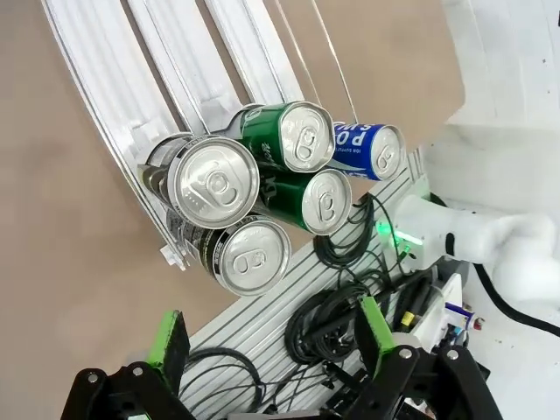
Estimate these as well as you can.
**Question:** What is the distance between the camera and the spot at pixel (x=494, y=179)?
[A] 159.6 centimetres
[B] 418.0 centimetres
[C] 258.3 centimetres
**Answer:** [A]

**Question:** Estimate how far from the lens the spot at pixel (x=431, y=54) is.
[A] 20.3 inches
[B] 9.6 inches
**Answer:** [A]

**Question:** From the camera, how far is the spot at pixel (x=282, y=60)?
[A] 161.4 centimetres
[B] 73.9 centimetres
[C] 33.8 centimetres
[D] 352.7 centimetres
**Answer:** [C]

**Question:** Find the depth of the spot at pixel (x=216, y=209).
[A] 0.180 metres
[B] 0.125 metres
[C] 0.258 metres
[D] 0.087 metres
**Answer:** [A]

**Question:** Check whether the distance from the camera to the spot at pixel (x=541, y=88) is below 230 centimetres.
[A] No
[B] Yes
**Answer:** [B]

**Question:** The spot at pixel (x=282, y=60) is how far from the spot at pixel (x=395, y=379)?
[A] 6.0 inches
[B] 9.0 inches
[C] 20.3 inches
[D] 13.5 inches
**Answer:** [D]

